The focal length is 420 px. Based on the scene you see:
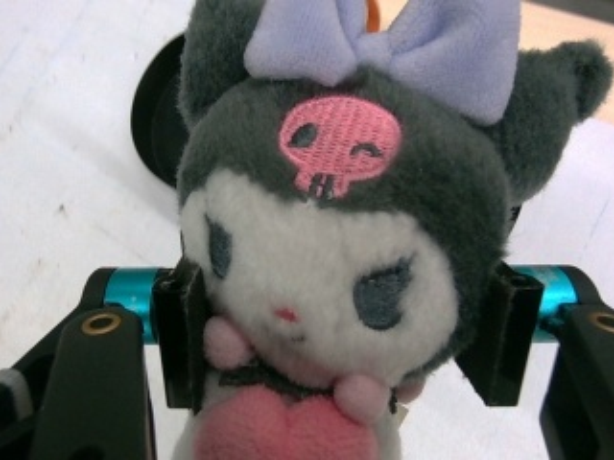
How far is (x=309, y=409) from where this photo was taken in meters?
0.05

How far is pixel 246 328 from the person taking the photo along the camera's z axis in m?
0.06

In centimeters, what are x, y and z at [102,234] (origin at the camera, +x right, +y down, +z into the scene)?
(-17.0, 0.4, 33.7)

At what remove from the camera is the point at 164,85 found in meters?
0.35

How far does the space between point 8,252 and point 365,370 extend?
1.325 feet

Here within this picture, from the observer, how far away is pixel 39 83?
0.39m

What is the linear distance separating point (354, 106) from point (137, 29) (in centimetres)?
41.1

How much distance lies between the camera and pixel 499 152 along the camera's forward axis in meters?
0.07

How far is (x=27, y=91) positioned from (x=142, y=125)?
162mm

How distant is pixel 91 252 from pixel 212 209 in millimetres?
327

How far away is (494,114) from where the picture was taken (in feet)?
0.20

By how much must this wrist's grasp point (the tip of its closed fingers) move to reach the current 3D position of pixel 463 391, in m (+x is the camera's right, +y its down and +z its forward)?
(0.094, 0.093, 0.148)

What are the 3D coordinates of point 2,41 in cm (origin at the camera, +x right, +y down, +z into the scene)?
(-32.3, -20.1, 42.1)

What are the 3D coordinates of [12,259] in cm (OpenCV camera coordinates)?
(-25.9, 2.6, 35.0)

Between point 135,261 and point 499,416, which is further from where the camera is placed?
point 135,261

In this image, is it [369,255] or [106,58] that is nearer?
[369,255]

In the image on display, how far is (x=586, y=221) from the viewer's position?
0.28 m

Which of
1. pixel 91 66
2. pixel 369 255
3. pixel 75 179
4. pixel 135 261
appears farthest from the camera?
pixel 91 66

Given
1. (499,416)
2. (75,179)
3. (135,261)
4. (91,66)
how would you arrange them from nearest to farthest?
1. (499,416)
2. (135,261)
3. (75,179)
4. (91,66)

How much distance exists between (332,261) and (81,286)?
1.114 feet

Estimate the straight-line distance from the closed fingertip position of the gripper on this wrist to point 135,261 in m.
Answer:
0.25

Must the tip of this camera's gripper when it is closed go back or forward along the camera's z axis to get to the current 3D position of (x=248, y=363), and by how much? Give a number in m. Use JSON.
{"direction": "back", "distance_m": 0.055}

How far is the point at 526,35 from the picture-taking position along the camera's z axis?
33.3 centimetres

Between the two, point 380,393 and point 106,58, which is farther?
point 106,58

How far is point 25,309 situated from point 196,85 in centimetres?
35.2

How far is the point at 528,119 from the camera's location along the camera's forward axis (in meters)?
0.07

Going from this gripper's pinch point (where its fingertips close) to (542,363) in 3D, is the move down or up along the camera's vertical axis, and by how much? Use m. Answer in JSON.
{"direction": "down", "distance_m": 0.074}
